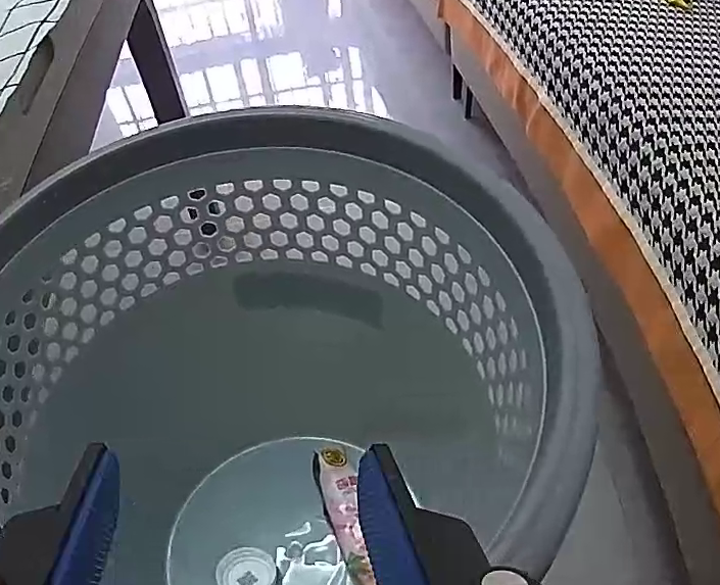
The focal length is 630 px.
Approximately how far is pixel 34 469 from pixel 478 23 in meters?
0.996

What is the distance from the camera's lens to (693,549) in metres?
0.616

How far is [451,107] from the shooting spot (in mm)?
1539

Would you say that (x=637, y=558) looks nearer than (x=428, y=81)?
Yes

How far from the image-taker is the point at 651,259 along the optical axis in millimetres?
632

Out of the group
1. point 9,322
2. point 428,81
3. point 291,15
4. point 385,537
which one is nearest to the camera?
point 385,537

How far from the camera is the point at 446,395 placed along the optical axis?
315 mm

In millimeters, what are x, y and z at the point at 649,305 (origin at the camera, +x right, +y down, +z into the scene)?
(323, 11, 646)

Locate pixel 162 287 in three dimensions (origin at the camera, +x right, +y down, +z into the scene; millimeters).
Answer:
(-108, -3, 334)

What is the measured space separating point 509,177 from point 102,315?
115.4 centimetres

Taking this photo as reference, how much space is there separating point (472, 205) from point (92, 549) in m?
0.198

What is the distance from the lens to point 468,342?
0.954ft

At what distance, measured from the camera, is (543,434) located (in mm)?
177

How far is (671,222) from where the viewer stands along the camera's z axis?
0.610m

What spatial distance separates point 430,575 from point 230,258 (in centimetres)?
27.6

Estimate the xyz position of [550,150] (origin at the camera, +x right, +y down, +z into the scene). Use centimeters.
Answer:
(27.4, -19.8, 84.5)

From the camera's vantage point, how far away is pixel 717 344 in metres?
0.536

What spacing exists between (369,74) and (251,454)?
143.5 cm

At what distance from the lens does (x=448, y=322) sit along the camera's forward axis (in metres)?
0.300

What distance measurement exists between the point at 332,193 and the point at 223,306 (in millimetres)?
102

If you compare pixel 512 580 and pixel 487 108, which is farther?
pixel 487 108

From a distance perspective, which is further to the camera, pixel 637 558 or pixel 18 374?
pixel 637 558

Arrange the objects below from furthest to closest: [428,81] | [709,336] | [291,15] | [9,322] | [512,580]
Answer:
[291,15]
[428,81]
[709,336]
[9,322]
[512,580]
